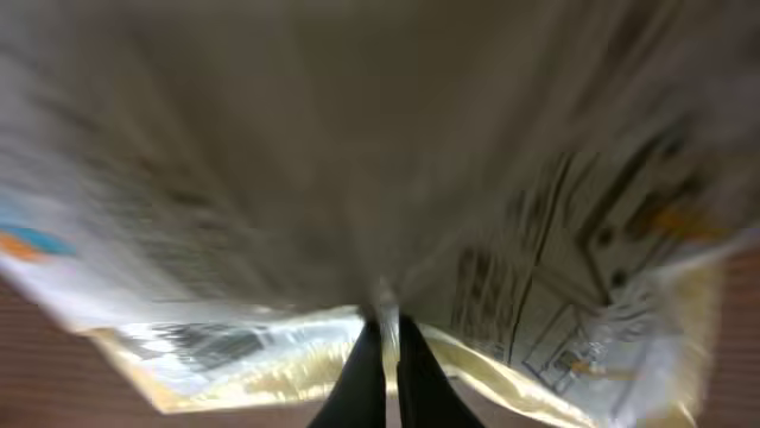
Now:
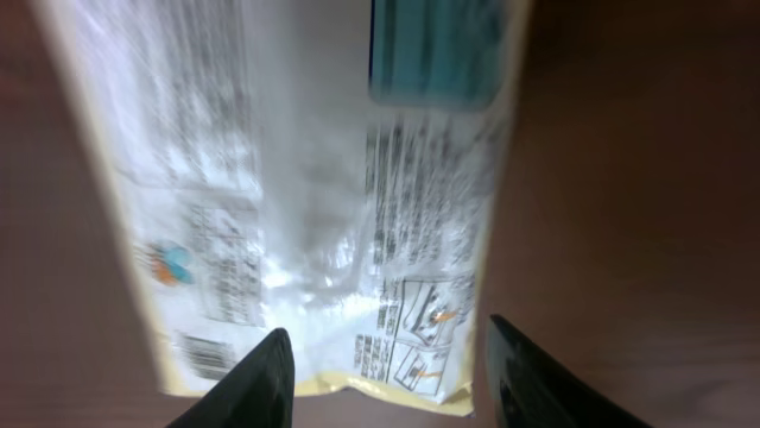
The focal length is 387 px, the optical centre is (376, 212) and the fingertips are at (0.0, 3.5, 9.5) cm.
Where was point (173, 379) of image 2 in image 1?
[152, 391]
